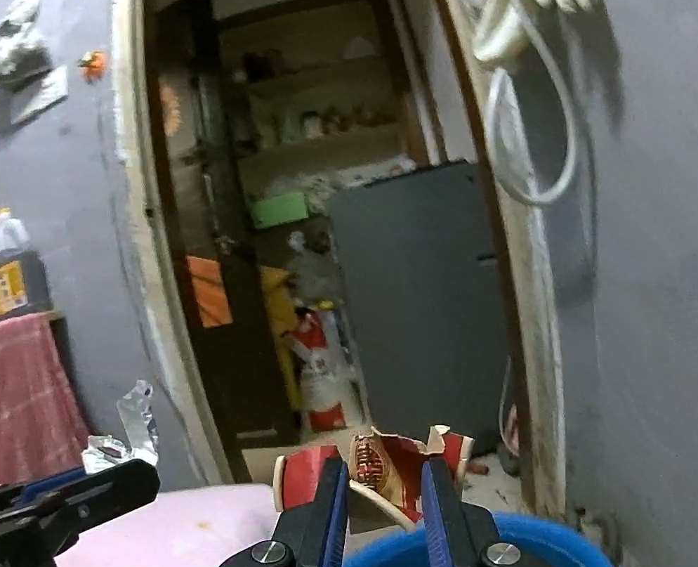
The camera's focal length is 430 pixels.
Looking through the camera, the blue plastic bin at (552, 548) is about 0.291 m away.
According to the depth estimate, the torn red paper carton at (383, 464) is 0.123 m from the camera.
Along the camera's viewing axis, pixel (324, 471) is 0.105 m out.
